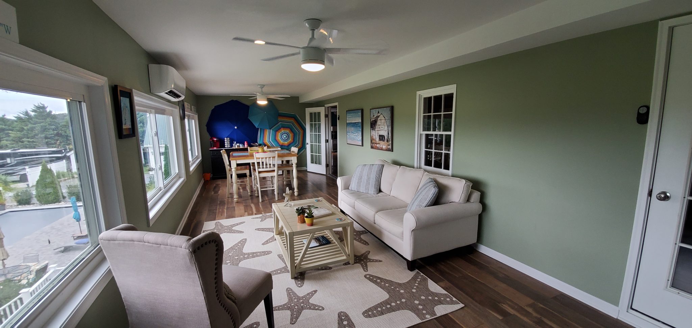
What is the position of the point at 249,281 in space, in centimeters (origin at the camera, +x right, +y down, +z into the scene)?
(-60, 73, 168)

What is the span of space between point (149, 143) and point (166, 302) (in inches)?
107

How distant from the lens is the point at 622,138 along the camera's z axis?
6.22 ft

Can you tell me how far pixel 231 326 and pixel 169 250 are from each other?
1.88 feet

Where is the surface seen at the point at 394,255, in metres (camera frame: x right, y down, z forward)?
(0.53, 1.00, 2.94)

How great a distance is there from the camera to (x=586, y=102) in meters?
2.07

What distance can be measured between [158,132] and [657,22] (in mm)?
4974

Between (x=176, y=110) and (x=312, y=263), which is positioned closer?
(x=312, y=263)

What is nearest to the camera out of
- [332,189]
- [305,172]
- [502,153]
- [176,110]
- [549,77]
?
[549,77]

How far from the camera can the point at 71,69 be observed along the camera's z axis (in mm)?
1408

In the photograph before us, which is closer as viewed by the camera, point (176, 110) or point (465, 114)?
point (465, 114)

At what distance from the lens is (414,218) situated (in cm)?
249

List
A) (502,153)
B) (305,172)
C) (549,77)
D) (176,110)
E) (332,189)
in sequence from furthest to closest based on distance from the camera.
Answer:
(305,172)
(332,189)
(176,110)
(502,153)
(549,77)

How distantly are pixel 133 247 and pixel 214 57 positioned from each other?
2596 mm

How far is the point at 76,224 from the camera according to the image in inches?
62.5

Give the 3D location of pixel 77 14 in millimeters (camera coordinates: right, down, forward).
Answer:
(-1559, -871, 1558)

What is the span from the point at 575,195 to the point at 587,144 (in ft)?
1.37

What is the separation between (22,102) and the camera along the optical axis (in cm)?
122

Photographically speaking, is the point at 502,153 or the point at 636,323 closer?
the point at 636,323

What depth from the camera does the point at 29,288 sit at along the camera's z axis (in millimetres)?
1180

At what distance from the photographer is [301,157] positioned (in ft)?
27.0

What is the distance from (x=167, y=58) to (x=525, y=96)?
12.7ft

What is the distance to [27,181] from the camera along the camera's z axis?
1.23m
